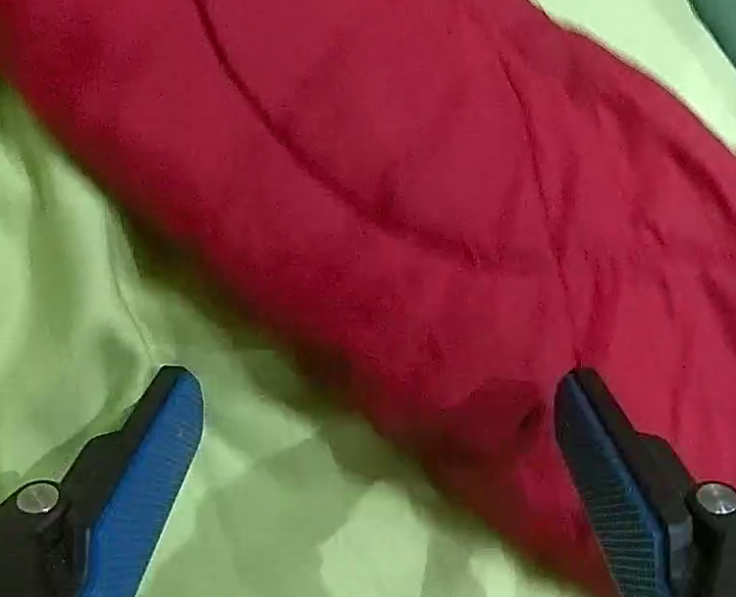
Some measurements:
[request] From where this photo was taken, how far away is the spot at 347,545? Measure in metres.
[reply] 0.128 metres or so.
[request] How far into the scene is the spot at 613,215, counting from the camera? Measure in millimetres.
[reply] That's 150 millimetres.
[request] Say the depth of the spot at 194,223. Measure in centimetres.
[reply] I'd estimate 10.8 centimetres.
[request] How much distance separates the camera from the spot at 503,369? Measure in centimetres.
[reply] It's 12.4 centimetres away.
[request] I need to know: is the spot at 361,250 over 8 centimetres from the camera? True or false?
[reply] True
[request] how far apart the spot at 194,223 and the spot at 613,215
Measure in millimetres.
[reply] Around 106 millimetres, point to point.
